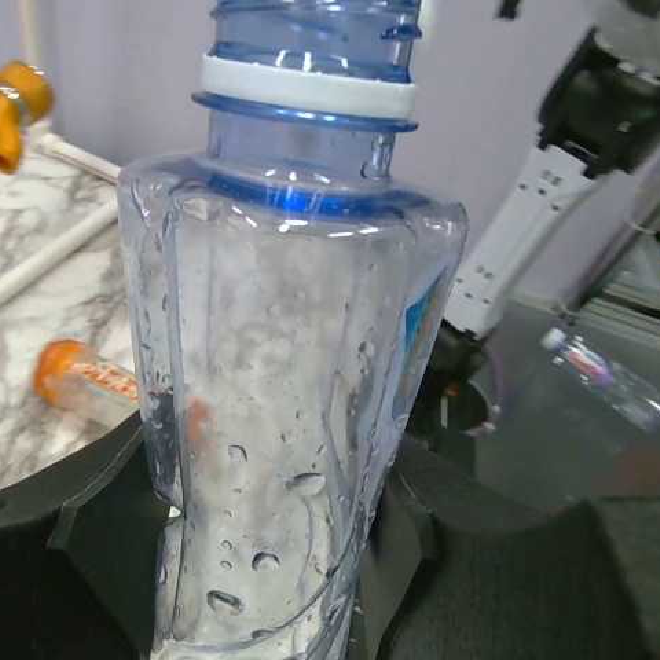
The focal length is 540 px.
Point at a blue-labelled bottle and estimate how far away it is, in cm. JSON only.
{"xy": [290, 274], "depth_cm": 6.6}
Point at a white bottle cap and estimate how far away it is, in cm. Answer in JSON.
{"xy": [556, 336], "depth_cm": 78.2}
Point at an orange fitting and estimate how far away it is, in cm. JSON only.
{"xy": [18, 92], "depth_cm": 36.1}
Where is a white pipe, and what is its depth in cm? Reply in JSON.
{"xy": [30, 268], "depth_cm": 64.6}
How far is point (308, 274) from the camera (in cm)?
6.6
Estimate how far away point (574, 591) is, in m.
0.04
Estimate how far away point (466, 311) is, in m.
0.55
